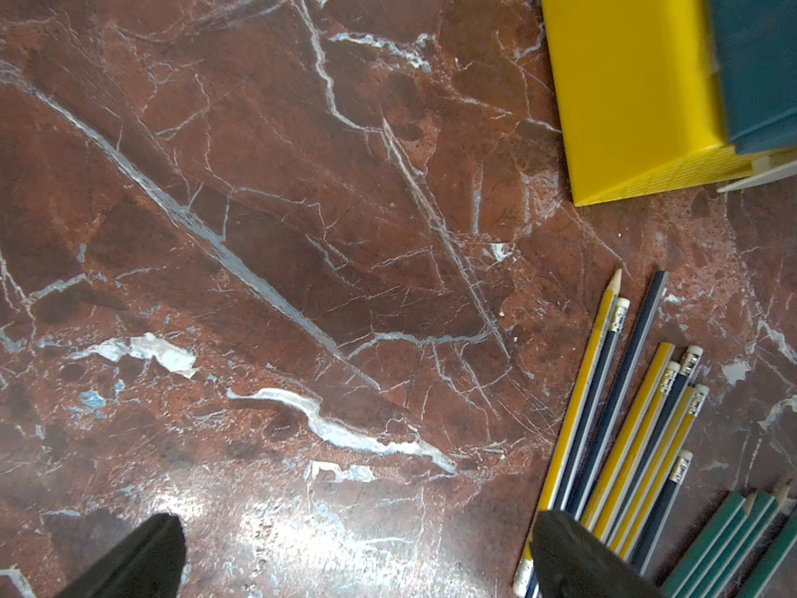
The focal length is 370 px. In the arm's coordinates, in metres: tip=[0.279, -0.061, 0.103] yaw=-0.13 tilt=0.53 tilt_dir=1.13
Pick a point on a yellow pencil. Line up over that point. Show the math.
Yellow pencil: pixel (523, 576)
Going straight down, the gripper lands at: (325, 435)
Offset right in the image: about 0.110 m
Offset up in the image: about -0.076 m
Image right, in the arm's axes = (cos(yaw), sin(yaw)) = (cos(-0.13), sin(-0.13)) = (0.992, -0.130)
Image up, in the arm's axes = (-sin(yaw), cos(yaw)) = (0.130, 0.992)
Move = offset right * image right + offset up * image up = 0.110 * (0.992, -0.130) + (-0.076) * (0.130, 0.992) = (0.099, -0.090) m
New position = tip + move = (0.279, -0.061) + (0.099, -0.090) = (0.378, -0.151) m
Length of the move = sqrt(0.099^2 + (-0.090)^2) = 0.134 m
Lined up to begin with (within 0.02 m)? 0.134 >= 0.02, so no
